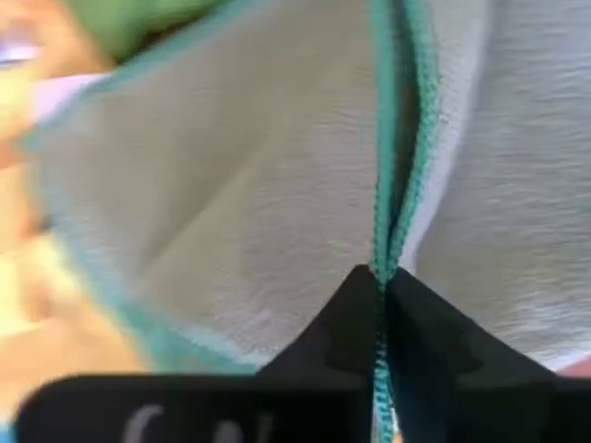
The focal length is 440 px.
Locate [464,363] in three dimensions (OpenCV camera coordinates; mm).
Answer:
(25, 21, 61)

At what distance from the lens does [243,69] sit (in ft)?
0.553

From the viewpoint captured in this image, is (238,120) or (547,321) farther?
(238,120)

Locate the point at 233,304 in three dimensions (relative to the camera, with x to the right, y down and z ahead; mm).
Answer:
(-22, 30, 161)

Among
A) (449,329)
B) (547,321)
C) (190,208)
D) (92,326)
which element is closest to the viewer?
(449,329)

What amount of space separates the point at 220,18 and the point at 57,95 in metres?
0.072

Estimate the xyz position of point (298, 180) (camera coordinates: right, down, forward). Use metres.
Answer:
(0.002, -0.015, 0.158)

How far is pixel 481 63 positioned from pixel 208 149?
0.331 feet

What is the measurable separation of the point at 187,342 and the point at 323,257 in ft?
0.196

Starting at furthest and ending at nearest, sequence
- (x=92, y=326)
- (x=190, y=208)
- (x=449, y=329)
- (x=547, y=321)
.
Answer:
(x=92, y=326) > (x=190, y=208) > (x=547, y=321) > (x=449, y=329)

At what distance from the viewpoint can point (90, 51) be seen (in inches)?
7.20

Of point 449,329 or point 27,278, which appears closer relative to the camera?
point 449,329

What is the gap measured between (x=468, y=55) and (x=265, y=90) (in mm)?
74

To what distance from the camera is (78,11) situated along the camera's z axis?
0.184m

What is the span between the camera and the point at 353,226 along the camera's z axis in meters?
0.153

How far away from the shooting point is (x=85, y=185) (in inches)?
6.65

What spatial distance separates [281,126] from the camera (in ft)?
0.534

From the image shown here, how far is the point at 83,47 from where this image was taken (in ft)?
0.600

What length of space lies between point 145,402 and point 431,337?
0.158ft

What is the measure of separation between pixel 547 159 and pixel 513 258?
35 mm

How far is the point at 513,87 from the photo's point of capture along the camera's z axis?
0.453ft

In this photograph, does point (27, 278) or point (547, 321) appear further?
point (27, 278)

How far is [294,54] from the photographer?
16.4 centimetres
